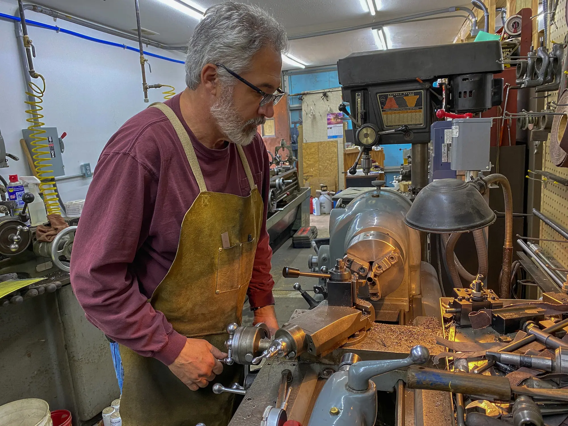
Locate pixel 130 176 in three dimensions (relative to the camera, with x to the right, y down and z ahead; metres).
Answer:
(-0.35, -0.08, 0.89)

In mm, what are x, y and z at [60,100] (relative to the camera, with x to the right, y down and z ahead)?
(-1878, -948, 3277)

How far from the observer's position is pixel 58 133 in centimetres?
327

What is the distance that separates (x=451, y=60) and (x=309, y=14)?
2735 mm

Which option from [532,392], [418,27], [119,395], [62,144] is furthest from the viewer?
[418,27]

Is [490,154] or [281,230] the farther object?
[281,230]

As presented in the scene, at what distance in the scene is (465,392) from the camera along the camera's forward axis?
23.7 inches

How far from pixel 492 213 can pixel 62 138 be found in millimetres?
3373

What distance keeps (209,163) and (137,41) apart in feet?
12.9

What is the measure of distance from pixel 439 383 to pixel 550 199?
1763 mm

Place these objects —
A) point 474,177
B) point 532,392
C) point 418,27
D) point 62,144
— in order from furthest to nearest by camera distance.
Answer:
point 418,27, point 62,144, point 474,177, point 532,392

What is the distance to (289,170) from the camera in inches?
176

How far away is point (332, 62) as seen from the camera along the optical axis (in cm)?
686

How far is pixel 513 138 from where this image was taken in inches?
92.0

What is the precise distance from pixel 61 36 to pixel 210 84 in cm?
311

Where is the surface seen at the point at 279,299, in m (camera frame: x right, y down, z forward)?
(-0.04, 0.69, 3.13)

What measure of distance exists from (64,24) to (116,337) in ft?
11.4

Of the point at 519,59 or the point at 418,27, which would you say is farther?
the point at 418,27

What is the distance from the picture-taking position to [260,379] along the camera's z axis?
3.03 ft

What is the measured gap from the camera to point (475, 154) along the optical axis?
1408mm

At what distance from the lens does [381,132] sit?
168cm

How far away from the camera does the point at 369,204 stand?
58.9 inches
